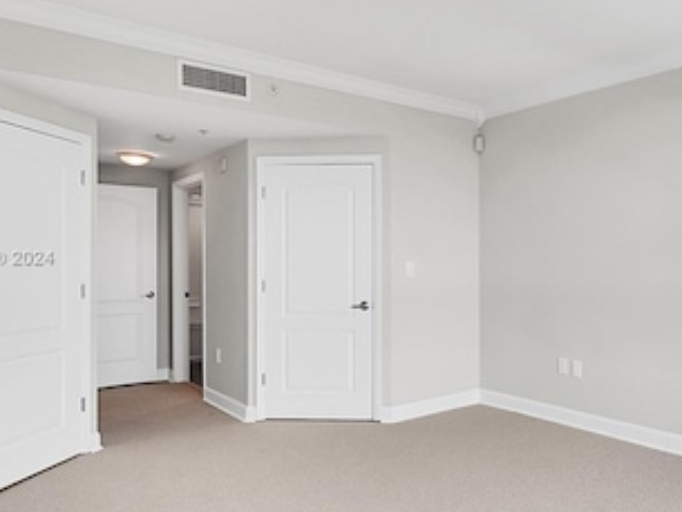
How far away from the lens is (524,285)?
4.99 m

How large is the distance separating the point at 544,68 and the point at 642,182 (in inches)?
42.4

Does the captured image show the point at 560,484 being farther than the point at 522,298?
No

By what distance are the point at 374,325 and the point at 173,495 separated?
198 cm

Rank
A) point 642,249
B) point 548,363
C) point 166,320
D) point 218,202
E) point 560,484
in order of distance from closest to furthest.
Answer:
point 560,484 < point 642,249 < point 548,363 < point 218,202 < point 166,320

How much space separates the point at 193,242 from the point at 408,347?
14.7ft

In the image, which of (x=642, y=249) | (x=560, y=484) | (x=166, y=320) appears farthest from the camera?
(x=166, y=320)

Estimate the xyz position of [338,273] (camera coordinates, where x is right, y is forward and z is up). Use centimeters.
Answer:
(3, 522, -15)

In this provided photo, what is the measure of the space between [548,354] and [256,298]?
2.40m

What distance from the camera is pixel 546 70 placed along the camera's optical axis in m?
4.32

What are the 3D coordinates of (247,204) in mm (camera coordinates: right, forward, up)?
(-694, 5359, 415)

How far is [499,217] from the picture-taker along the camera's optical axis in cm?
524

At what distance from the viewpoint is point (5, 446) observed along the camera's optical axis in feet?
13.3

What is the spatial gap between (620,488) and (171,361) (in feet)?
17.1

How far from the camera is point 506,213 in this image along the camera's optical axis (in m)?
5.17

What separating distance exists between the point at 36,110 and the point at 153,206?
3.06 m

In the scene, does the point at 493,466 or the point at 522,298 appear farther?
the point at 522,298

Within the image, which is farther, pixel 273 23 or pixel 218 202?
pixel 218 202

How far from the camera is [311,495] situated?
139 inches

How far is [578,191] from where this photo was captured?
4505mm

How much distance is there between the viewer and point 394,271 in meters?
5.06

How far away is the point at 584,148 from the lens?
4451mm

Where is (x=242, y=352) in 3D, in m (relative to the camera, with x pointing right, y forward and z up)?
(-0.74, 5.47, -0.79)
